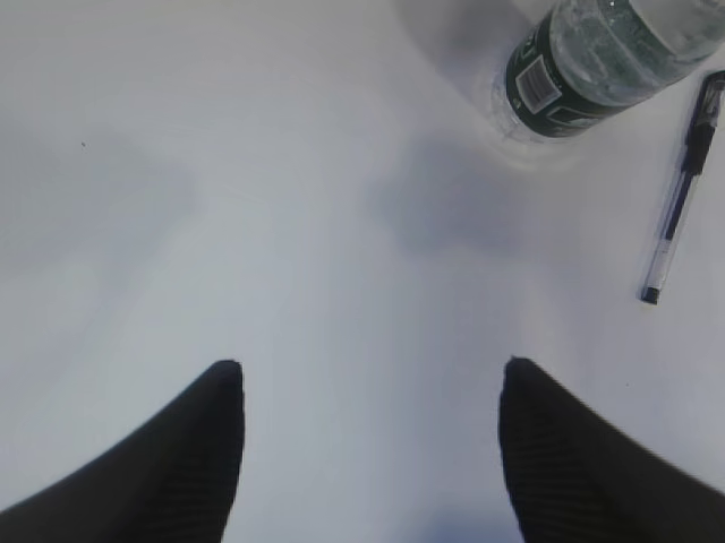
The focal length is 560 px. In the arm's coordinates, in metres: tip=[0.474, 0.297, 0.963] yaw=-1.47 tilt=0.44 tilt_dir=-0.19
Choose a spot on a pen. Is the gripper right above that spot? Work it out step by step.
Pen: pixel (704, 125)
Going straight down, the gripper lands at: (321, 328)
Error right in the picture ≈ 0.226 m
Error up in the picture ≈ 0.122 m
Picture right, in the arm's axes = (cos(yaw), sin(yaw)) = (cos(-1.47), sin(-1.47)) = (0.101, -0.995)
Picture up, in the arm's axes = (-sin(yaw), cos(yaw)) = (0.995, 0.101)
Move = error right × picture right + error up × picture up = 0.226 × (0.101, -0.995) + 0.122 × (0.995, 0.101) = (0.144, -0.213) m
Target = tip + move = (0.474, 0.297) + (0.144, -0.213) = (0.618, 0.084) m
Distance to move = √(0.144² + (-0.213)²) = 0.257 m
Lined up (within 0.02 m)? 0.257 ≥ 0.02, so no
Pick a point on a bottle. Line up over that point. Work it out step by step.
Bottle: pixel (597, 57)
Going straight down, the gripper lands at: (321, 328)
Error right in the picture ≈ 0.102 m
Error up in the picture ≈ 0.116 m
Picture right, in the arm's axes = (cos(yaw), sin(yaw)) = (cos(-1.47), sin(-1.47)) = (0.101, -0.995)
Picture up, in the arm's axes = (-sin(yaw), cos(yaw)) = (0.995, 0.101)
Move = error right × picture right + error up × picture up = 0.102 × (0.101, -0.995) + 0.116 × (0.995, 0.101) = (0.126, -0.090) m
Target = tip + move = (0.474, 0.297) + (0.126, -0.090) = (0.600, 0.207) m
Distance to move = √(0.126² + (-0.090)²) = 0.155 m
Lined up to begin with (within 0.02 m)? 0.155 ≥ 0.02, so no
